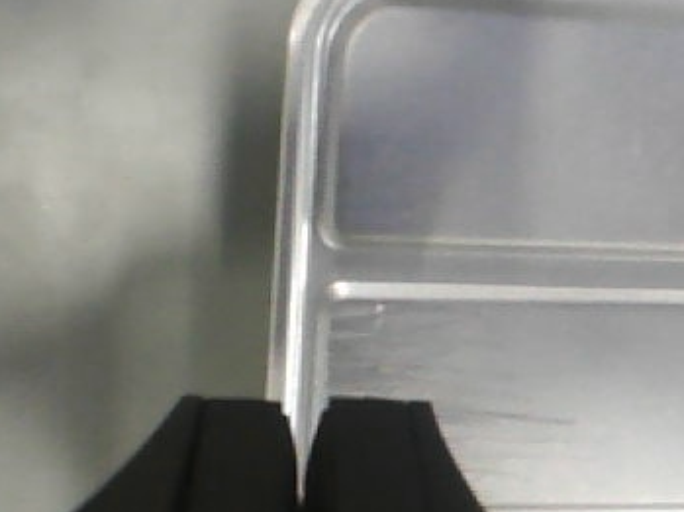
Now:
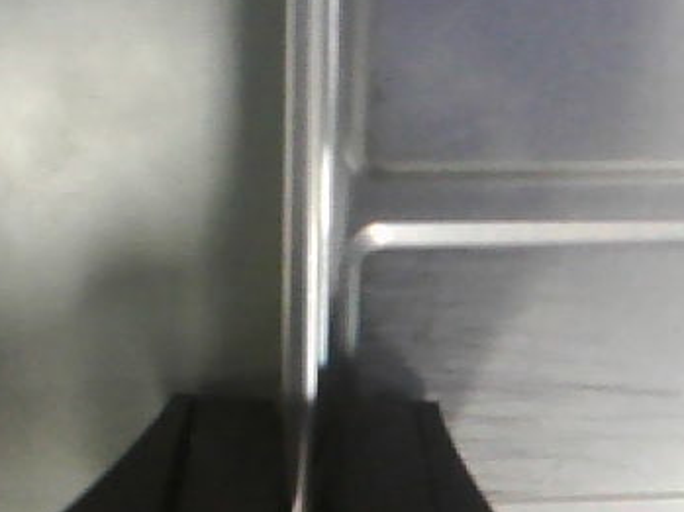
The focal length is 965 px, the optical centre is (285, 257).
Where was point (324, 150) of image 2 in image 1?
[304, 221]
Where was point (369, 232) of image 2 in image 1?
[335, 286]
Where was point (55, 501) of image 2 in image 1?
[83, 493]
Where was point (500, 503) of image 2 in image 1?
hidden
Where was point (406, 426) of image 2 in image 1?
on the gripper
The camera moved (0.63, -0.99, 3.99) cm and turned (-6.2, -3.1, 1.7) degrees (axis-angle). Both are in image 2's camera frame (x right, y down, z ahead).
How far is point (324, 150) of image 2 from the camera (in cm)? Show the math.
In image 1: (304, 221)
Lens distortion: small
With the camera's turn undone = (304, 221) rotated by (6.2, 3.1, -1.7) degrees = (354, 114)
Shift in y = 114 - 150 = -36 px
Pixels from centre = 114 - 257 = -143 px
Depth = (focal length · move down - pixels from centre · move ahead) / shift = (965 · (-0.99) - (-143) · 3.99) / (-36) = (-955.35 - (-570.57)) / (-36) = -384.78 / (-36) = 10.7 cm
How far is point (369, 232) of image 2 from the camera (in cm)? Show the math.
In image 1: (335, 286)
Lens distortion: small
With the camera's turn undone = (335, 286) rotated by (6.2, 3.1, -1.7) degrees = (387, 179)
Shift in y = 179 - 232 = -53 px
Pixels from centre = 179 - 257 = -78 px
Depth = (focal length · move down - pixels from centre · move ahead) / shift = (965 · (-0.99) - (-78) · 3.99) / (-53) = (-955.35 - (-311.22)) / (-53) = -644.13 / (-53) = 12.2 cm
